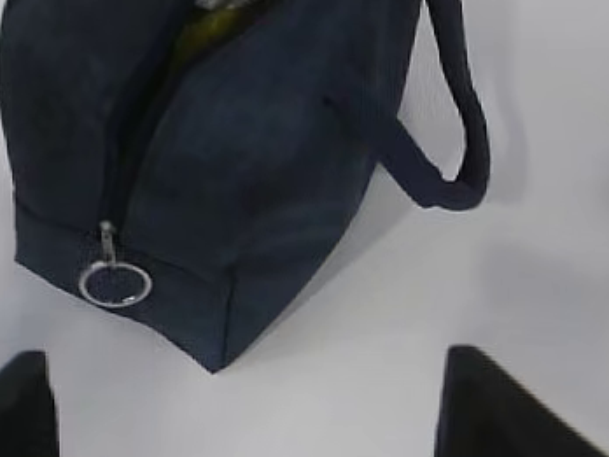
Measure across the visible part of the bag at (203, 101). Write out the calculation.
Actual span ~ 19.7 cm
Edges: (3, 123), (468, 72)
Span in the image = sqrt((468 - 3)**2 + (123 - 72)**2) = 468 px
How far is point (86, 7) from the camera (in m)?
0.29
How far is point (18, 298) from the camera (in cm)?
46.9
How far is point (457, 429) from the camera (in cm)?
10.9
